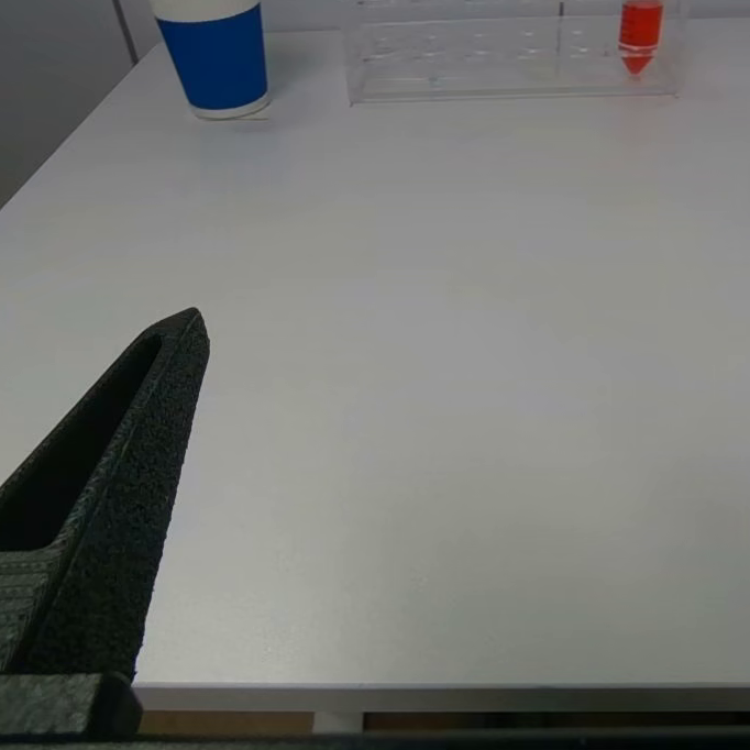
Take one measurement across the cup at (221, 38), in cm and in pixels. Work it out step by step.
Actual span ≈ 6.6 cm
Opposite edges: (167, 43), (263, 35)
Apparent span = √((263 − 167)² + (43 − 35)²) = 96 px
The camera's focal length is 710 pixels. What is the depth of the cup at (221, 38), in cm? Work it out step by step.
Distance from the camera = focal length × actual span / apparent span = 710 × 6.6 / 96 = 48.8 cm
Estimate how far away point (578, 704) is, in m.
0.218
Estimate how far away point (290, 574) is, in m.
0.247
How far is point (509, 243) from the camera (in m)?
0.393
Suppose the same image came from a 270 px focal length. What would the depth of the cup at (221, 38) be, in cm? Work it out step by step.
Distance from the camera = focal length × actual span / apparent span = 270 × 6.6 / 96 = 18.6 cm
